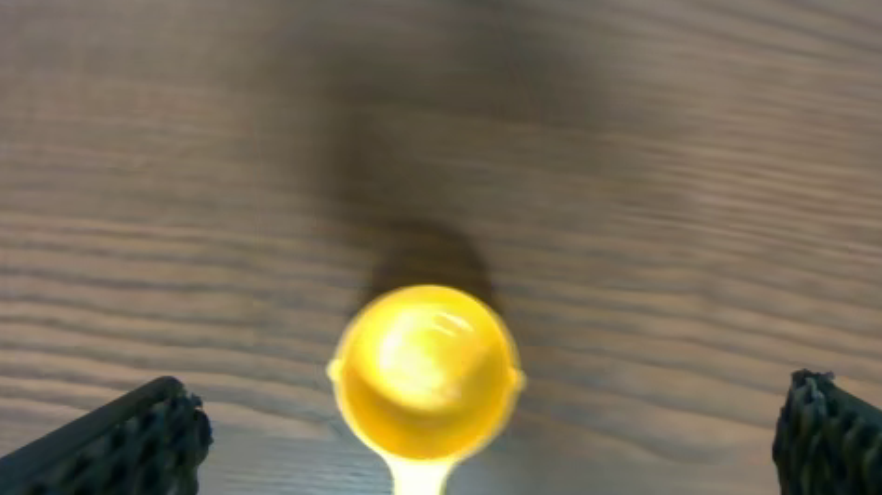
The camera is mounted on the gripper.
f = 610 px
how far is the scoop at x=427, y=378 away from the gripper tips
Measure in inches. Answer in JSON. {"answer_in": 5.9}
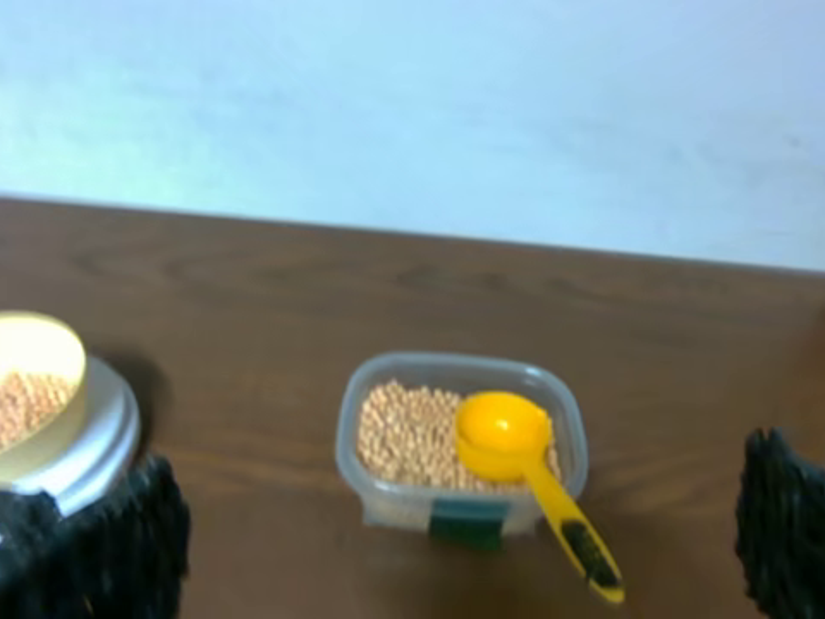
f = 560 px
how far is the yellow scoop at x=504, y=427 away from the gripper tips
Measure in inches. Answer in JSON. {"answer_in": 11.5}
